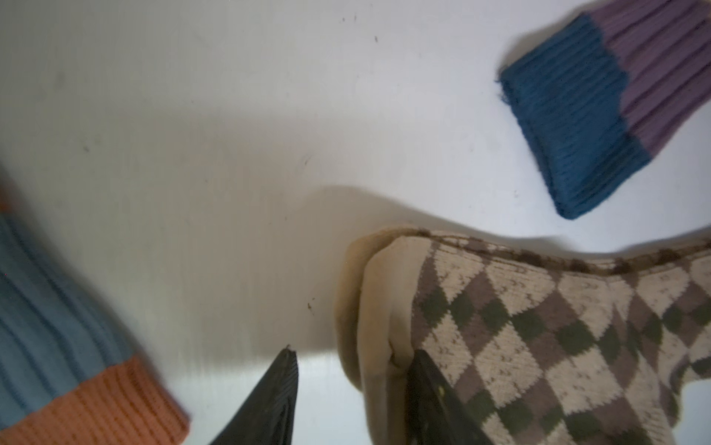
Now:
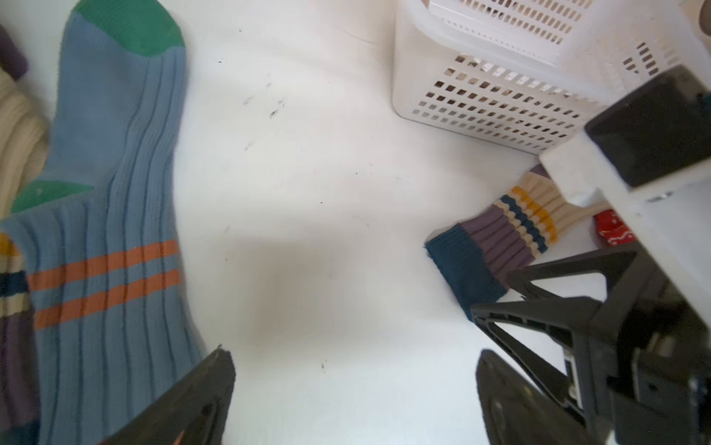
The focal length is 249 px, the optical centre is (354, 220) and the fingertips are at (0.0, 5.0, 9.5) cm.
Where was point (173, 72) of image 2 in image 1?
out of view
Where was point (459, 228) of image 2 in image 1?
[586, 24]
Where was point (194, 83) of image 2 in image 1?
out of view
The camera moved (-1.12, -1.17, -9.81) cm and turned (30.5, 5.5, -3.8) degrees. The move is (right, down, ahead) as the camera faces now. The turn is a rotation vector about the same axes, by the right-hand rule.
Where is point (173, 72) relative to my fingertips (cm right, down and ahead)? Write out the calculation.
Match in image 1: out of view, so can't triangulate
Estimated depth ≈ 20.3 cm
Right of the camera ≈ -14.8 cm
Down from the camera ≈ -11.4 cm
Offset = (right, down, depth) − fingertips = (-14.8, -11.4, 20.3) − (0.0, 5.0, 9.5) = (-14.8, -16.4, 10.8) cm
Is that point where the fingertips would close? no
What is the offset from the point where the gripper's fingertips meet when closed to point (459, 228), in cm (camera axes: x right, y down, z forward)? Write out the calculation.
Match in image 1: (586, 24)
Lens distortion: small
With the camera's turn undone = (586, 24) rotated by (-30.5, -5.5, 3.8) degrees = (513, 203)
Shift in x = 513 − 459 = 54 px
Pixels from centre = 513 − 354 = 159 px
Depth = (focal length × move right − pixels from centre × move ahead) / shift = (249 × (-1.12) − 159 × (-9.81)) / 54 = (-278.88 − (-1559.79)) / 54 = 1280.91 / 54 = 23.7 cm
Right of the camera = (x − centre x) × depth / focal length = (459 − 354) × 23.7 / 249 = 10.0 cm
Down from the camera = (y − centre y) × depth / focal length = (228 − 220) × 23.7 / 249 = 0.8 cm
Offset = (right, down, depth) − fingertips = (10.0, 0.8, 23.7) − (0.0, 5.0, 9.5) = (10.0, -4.2, 14.2) cm
Is that point where the fingertips would close? no
